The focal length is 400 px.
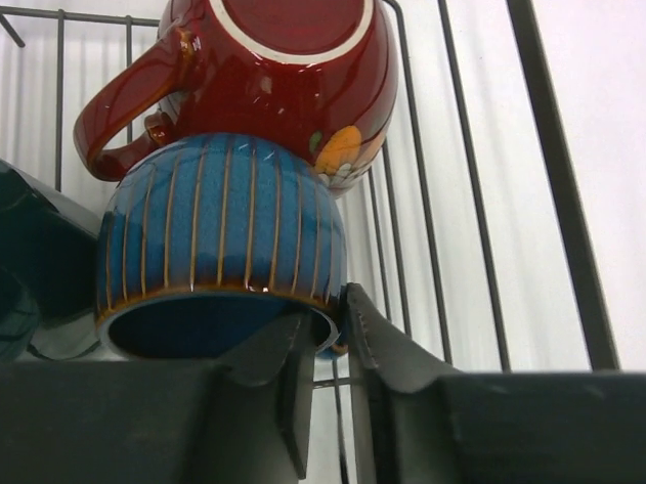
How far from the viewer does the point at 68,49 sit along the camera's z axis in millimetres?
218

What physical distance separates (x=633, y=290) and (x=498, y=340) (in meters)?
0.11

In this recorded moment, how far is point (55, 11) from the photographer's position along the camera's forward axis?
21.7 cm

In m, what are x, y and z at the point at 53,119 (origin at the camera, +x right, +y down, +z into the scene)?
(-0.141, -0.064, 0.209)

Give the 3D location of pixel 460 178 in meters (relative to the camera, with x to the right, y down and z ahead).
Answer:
(0.088, -0.041, 0.255)

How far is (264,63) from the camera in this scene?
0.407 feet

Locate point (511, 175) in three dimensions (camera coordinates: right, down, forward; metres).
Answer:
(0.126, -0.044, 0.264)

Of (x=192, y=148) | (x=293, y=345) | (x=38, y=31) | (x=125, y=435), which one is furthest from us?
(x=38, y=31)

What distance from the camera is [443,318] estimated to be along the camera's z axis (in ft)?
0.77

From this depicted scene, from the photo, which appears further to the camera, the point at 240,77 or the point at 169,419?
the point at 240,77

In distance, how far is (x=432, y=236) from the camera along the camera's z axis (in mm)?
243

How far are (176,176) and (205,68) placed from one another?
39 millimetres

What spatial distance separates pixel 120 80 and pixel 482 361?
226 mm

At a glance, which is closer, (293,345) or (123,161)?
(293,345)

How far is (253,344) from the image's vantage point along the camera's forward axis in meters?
0.09

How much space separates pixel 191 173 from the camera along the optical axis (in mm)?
115

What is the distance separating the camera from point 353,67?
0.442 ft

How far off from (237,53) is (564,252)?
0.24 m

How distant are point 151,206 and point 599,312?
277 mm

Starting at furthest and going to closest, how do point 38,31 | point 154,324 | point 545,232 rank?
point 545,232 > point 38,31 > point 154,324

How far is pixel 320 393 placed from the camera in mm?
210

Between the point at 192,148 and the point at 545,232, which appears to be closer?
the point at 192,148

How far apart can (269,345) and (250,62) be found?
0.09 m
